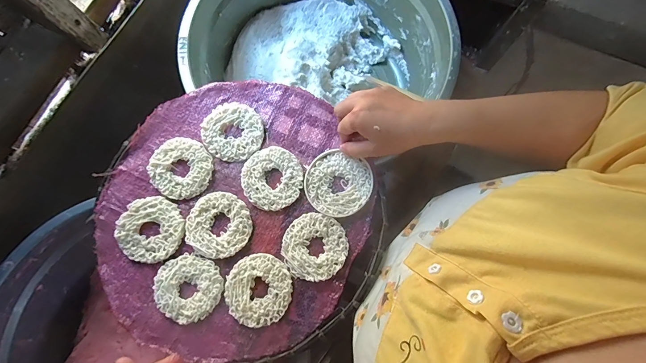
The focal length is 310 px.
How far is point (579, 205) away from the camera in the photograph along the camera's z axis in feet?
0.71

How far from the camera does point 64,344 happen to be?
47.7cm

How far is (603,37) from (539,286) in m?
0.62

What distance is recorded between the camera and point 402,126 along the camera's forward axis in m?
0.33

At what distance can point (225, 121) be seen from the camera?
41.6 centimetres

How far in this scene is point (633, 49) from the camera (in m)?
0.56

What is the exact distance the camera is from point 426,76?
0.53 m

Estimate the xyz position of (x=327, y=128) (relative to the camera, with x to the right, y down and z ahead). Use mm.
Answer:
(6, -72, 420)

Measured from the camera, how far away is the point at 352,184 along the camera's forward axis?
399mm

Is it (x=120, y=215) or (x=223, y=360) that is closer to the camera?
(x=223, y=360)

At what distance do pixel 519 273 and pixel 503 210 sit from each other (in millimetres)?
58

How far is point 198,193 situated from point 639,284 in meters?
0.41

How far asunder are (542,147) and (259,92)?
343 millimetres

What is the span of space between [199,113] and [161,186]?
0.359ft

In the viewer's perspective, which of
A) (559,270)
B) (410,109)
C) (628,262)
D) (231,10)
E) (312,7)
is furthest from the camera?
(312,7)

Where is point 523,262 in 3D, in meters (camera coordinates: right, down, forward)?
(0.145, 0.059, 0.225)

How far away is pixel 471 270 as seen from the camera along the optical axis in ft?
0.84

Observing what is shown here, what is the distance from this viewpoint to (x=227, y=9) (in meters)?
0.54

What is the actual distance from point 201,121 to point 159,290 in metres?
0.22

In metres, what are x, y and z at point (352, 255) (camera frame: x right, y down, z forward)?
(0.036, 0.092, 0.383)

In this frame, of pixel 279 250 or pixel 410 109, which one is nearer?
pixel 410 109

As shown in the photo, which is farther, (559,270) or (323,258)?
(323,258)

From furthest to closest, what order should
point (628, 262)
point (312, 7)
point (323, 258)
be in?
point (312, 7) > point (323, 258) > point (628, 262)
